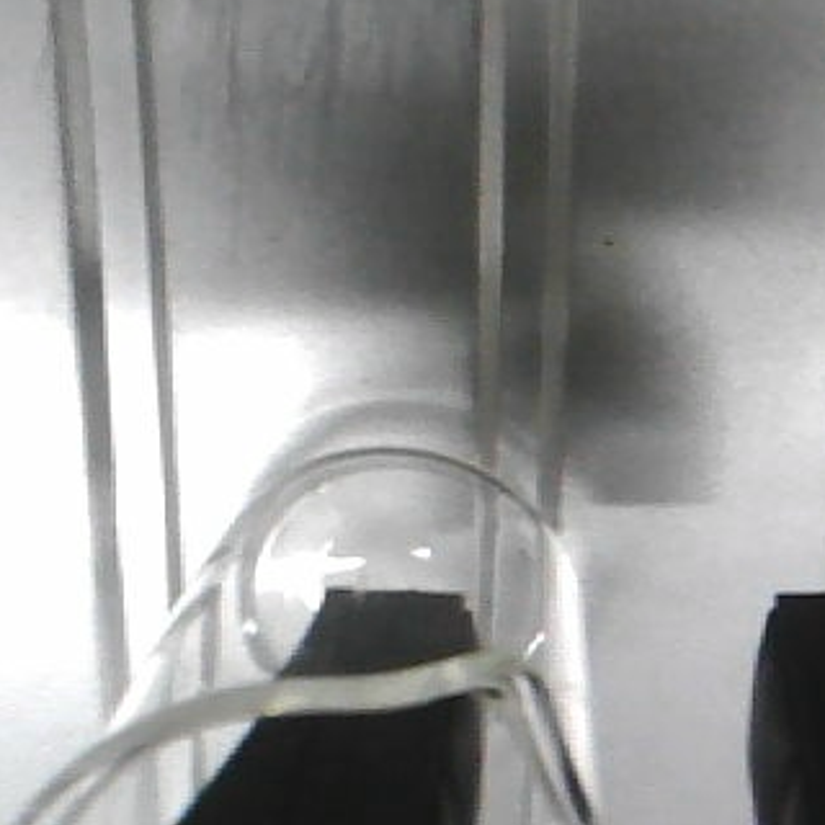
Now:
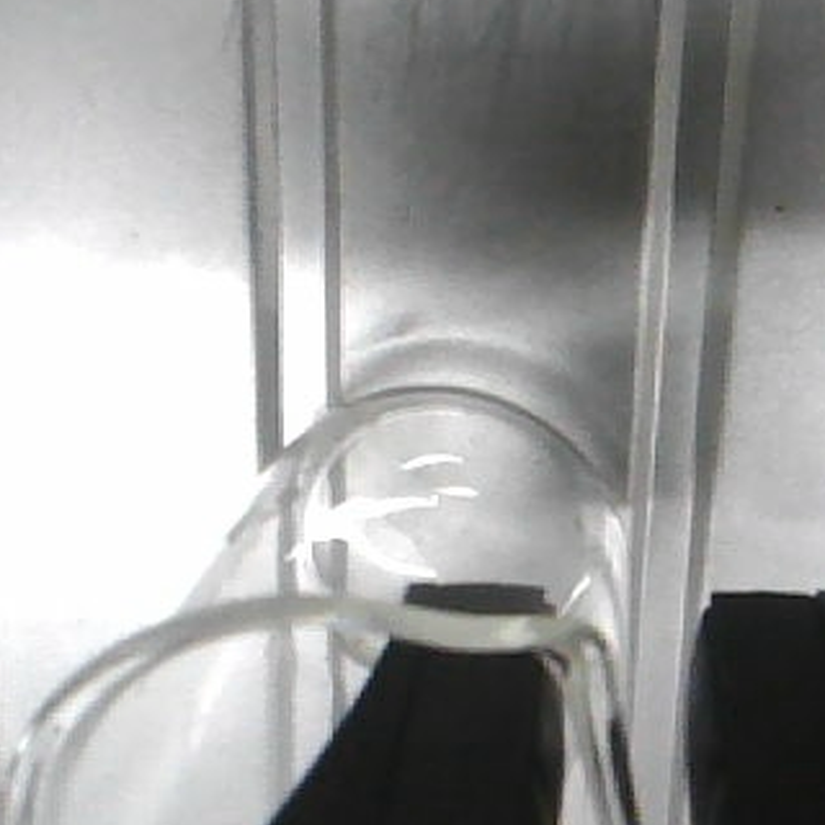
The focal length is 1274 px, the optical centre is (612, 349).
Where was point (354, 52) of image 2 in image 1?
[171, 95]
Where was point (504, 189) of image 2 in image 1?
[331, 228]
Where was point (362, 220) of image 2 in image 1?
[188, 263]
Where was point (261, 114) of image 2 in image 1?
[77, 158]
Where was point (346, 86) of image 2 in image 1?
[165, 128]
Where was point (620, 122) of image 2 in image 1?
[444, 160]
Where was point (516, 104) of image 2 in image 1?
[340, 144]
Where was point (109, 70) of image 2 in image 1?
out of view
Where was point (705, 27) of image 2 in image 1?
[524, 66]
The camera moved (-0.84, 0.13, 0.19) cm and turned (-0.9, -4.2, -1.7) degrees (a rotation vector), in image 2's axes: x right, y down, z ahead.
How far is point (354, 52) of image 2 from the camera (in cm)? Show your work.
Match in image 1: (171, 95)
Lens distortion: small
With the camera's turn undone = (171, 95) rotated by (0.9, 4.2, 1.7) degrees = (280, 69)
Shift in x = 280 - 354 = -74 px
Pixels from centre = 280 - 612 = -332 px
Depth = (focal length × move right - pixels from centre × move ahead) / shift = (1274 × (-0.84) - (-332) × 0.19) / (-74) = (-1070.16 - (-63.08)) / (-74) = -1007.08 / (-74) = 13.6 cm
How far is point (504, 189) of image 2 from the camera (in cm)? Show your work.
Match in image 1: (331, 228)
Lens distortion: small
With the camera's turn undone = (331, 228) rotated by (0.9, 4.2, 1.7) degrees = (431, 203)
Shift in x = 431 - 504 = -73 px
Pixels from centre = 431 - 612 = -181 px
Depth = (focal length × move right - pixels from centre × move ahead) / shift = (1274 × (-0.84) - (-181) × 0.19) / (-73) = (-1070.16 - (-34.39)) / (-73) = -1035.77 / (-73) = 14.2 cm
